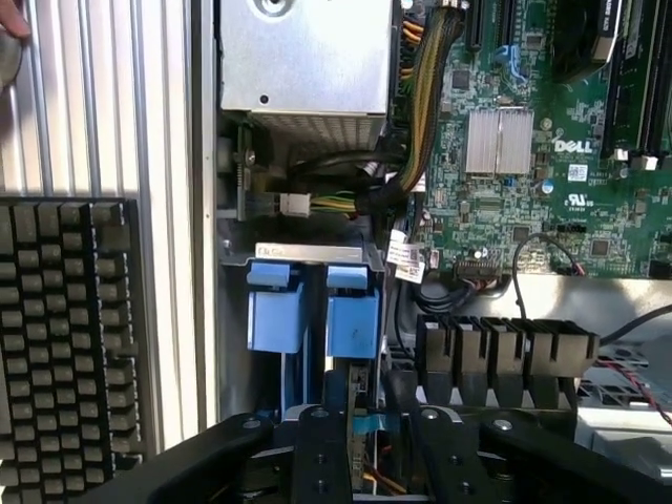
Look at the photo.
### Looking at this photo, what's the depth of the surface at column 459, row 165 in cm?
~29.8 centimeters

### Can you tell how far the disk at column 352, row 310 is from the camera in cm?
~17.5 centimeters

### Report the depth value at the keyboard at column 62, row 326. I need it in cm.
~31.6 centimeters

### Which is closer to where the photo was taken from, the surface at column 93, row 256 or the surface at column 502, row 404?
the surface at column 502, row 404

